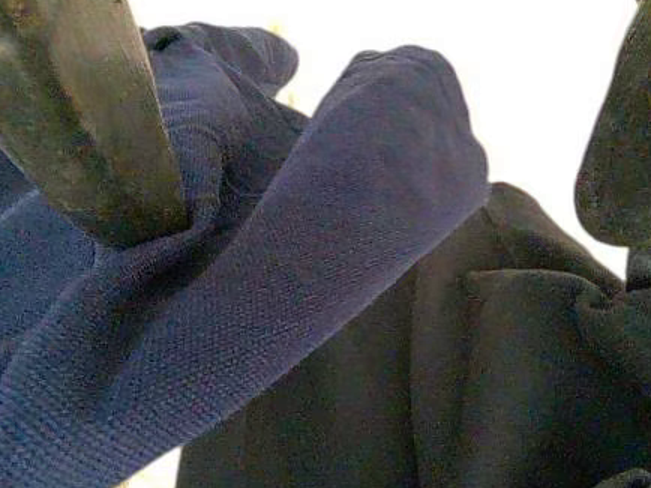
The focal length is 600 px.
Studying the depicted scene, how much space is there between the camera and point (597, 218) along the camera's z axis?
0.312 feet

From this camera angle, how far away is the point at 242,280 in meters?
0.09

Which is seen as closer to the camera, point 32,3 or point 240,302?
point 32,3

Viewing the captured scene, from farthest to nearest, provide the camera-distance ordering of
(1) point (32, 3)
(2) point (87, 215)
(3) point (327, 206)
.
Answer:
(3) point (327, 206) > (2) point (87, 215) > (1) point (32, 3)

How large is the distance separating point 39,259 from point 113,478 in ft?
0.17

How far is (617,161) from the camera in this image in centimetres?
8.6

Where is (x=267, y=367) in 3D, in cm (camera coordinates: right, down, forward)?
(-0.8, 1.7, 8.3)

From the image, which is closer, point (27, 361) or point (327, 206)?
point (27, 361)

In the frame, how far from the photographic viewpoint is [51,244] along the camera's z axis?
0.11 m

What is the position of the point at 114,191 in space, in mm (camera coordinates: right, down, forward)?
(-27, -7, 79)

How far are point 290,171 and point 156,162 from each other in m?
0.03

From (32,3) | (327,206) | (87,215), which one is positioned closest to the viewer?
(32,3)

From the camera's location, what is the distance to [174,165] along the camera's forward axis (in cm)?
9.4

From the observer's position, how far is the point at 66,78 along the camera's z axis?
0.06 m

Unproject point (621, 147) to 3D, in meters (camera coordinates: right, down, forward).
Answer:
(0.042, -0.014, 0.084)

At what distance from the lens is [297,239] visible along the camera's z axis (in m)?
0.10

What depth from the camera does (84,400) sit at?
7.4 centimetres

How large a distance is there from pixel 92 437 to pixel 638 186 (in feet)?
0.26

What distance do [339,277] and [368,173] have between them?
0.03 metres

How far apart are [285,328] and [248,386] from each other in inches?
0.41

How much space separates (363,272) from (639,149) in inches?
1.77

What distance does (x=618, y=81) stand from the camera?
8.1cm
